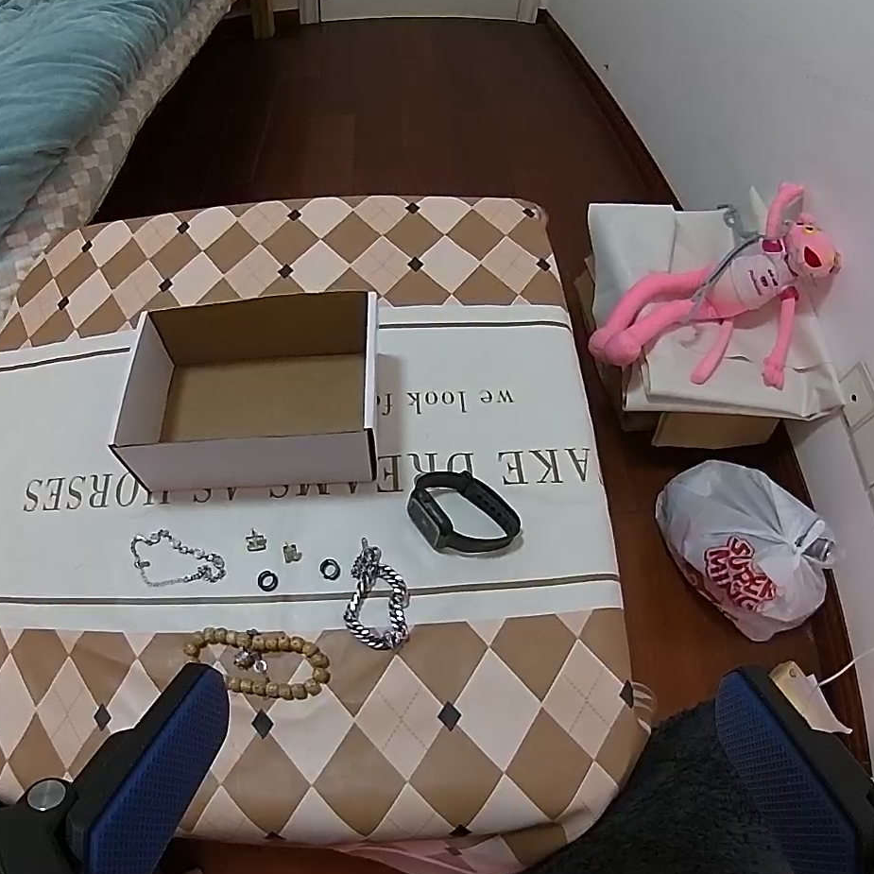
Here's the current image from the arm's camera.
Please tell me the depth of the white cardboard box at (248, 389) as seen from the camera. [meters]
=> 0.432 m
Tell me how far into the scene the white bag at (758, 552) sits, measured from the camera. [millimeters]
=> 720 mm
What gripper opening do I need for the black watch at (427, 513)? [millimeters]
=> 74 mm
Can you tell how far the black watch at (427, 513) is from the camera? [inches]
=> 14.7 in
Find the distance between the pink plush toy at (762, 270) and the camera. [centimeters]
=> 77.3 cm
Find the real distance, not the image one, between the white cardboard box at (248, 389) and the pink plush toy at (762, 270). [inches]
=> 30.0 in
